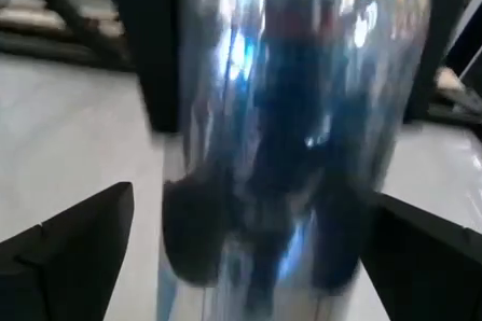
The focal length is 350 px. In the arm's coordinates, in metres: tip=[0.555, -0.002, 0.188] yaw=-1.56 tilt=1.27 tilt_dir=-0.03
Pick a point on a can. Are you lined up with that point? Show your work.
Can: at (292, 105)
Where the gripper would land if lowered straight down: below the image
Error right in the image ≈ -0.002 m
Error up in the image ≈ -0.021 m, ignoring height (the point only appears above the landing spot because of the viewpoint)
Image right, in the arm's axes = (cos(yaw), sin(yaw)) = (cos(-1.56), sin(-1.56)) = (0.011, -1.000)
Image up, in the arm's axes = (-sin(yaw), cos(yaw)) = (1.000, 0.011)
Move = error right × image right + error up × image up = -0.002 × (0.011, -1.000) + (-0.021) × (1.000, 0.011) = (-0.021, 0.002) m
Goal = tip + move = (0.555, -0.002) + (-0.021, 0.002) = (0.534, 0.000) m
Distance to move = √((-0.021)² + 0.002²) = 0.021 m
Lined up (within 0.02 m)? 0.021 ≥ 0.02, so no
